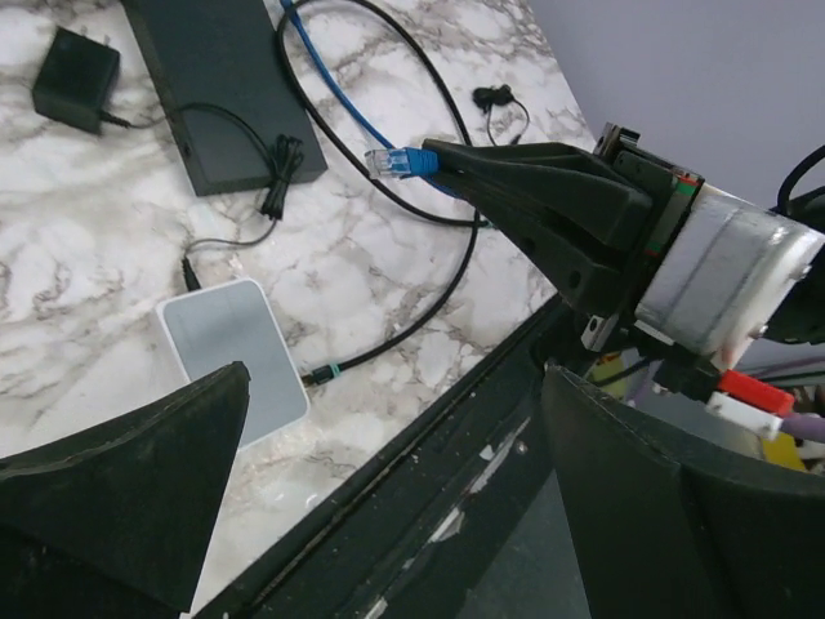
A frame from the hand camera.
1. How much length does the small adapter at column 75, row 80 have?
Around 53 millimetres, longest side.
